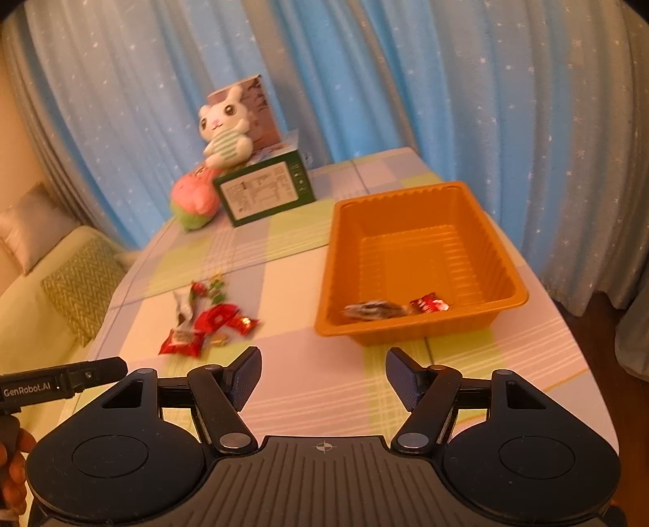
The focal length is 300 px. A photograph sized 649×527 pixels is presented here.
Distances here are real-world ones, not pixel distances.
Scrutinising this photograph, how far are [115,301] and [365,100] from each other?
2.891 ft

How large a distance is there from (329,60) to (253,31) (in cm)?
24.2

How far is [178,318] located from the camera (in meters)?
0.45

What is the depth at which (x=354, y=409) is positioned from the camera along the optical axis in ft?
0.95

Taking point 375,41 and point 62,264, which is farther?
point 62,264

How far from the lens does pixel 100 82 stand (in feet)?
2.61

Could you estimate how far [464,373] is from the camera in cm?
27.9

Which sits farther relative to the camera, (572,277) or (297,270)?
(572,277)

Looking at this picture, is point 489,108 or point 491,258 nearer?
point 491,258

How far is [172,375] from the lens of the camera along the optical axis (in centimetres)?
39.4

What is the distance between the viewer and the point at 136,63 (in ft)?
2.33

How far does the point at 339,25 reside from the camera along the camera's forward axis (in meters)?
0.63

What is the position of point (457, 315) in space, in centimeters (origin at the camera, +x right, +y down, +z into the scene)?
(12.2, 3.1, 25.8)

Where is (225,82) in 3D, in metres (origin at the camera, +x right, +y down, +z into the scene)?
(-0.310, -0.630, 0.784)

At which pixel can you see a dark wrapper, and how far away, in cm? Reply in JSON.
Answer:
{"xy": [375, 310], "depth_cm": 29.6}

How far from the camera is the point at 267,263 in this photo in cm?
53.3

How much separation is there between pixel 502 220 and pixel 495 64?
0.54 m

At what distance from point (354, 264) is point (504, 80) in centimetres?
72.8

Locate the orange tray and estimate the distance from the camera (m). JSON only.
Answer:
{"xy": [422, 260], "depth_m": 0.425}
